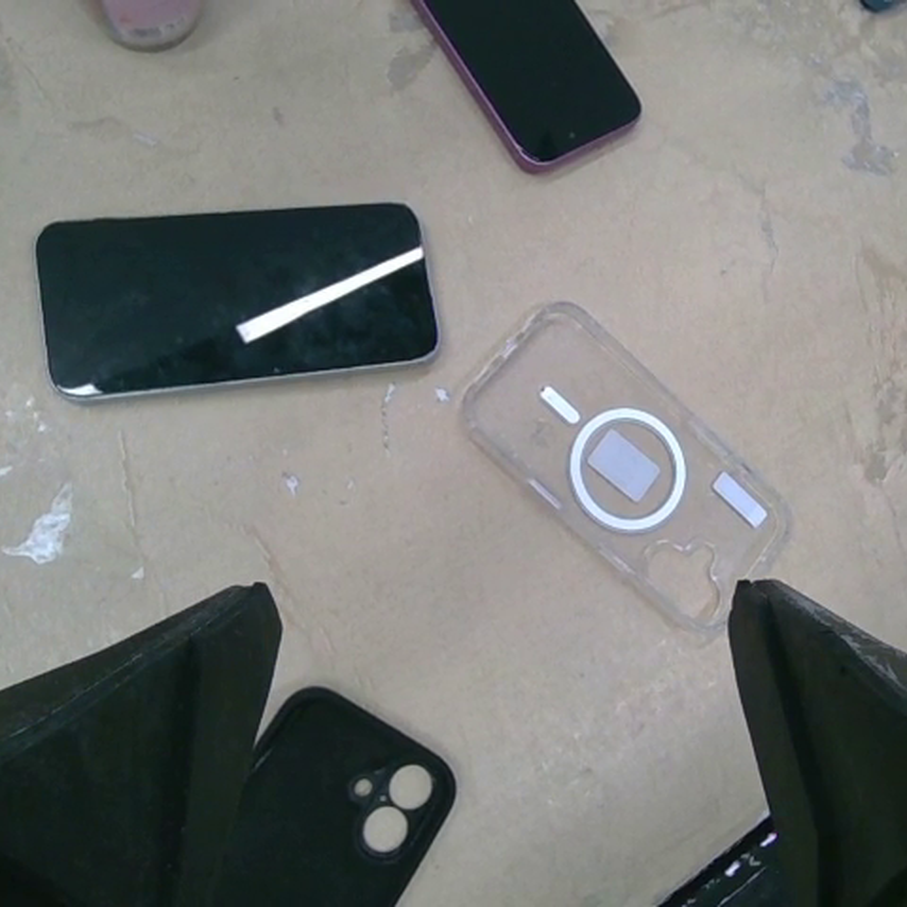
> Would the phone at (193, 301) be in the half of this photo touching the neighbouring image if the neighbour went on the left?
yes
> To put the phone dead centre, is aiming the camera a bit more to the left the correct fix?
yes
